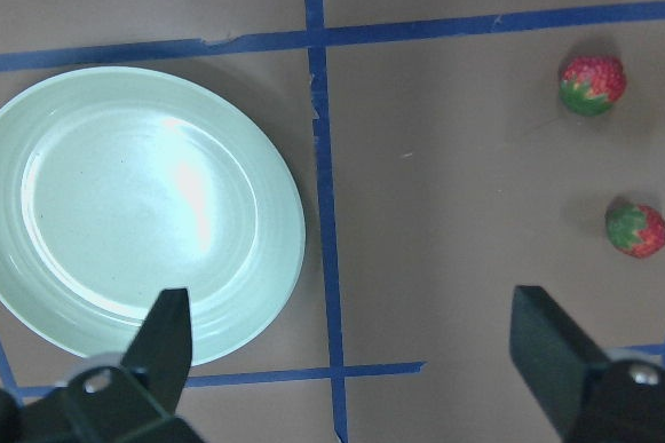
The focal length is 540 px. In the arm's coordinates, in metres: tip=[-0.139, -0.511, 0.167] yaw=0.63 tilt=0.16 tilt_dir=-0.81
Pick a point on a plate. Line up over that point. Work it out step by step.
Plate: pixel (120, 183)
Spot straight below the gripper: (329, 134)
Gap right in the image ≈ -0.125 m
Gap up in the image ≈ -0.025 m
Image right, in the arm's axes = (cos(yaw), sin(yaw)) = (cos(0.63), sin(0.63)) = (0.808, 0.589)
Image up, in the arm's axes = (-sin(yaw), cos(yaw)) = (-0.589, 0.808)
Move = gap right · image right + gap up · image up = -0.125 · (0.808, 0.589) + (-0.025) · (-0.589, 0.808) = (-0.086, -0.094) m
New position = tip + move = (-0.139, -0.511) + (-0.086, -0.094) = (-0.225, -0.605) m
Length of the move = √((-0.086)² + (-0.094)²) = 0.127 m
Already lined up (within 0.02 m)? 0.127 ≥ 0.02, so no
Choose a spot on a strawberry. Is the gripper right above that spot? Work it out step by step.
Strawberry: pixel (593, 82)
Spot straight below the gripper: (329, 134)
Gap right in the image ≈ 0.137 m
Gap up in the image ≈ 0.033 m
Image right, in the arm's axes = (cos(yaw), sin(yaw)) = (cos(0.63), sin(0.63)) = (0.808, 0.589)
Image up, in the arm's axes = (-sin(yaw), cos(yaw)) = (-0.589, 0.808)
Move = gap right · image right + gap up · image up = 0.137 · (0.808, 0.589) + 0.033 · (-0.589, 0.808) = (0.091, 0.107) m
New position = tip + move = (-0.139, -0.511) + (0.091, 0.107) = (-0.048, -0.404) m
Length of the move = √(0.091² + 0.107²) = 0.140 m
Lined up (within 0.02 m)? 0.140 ≥ 0.02, so no
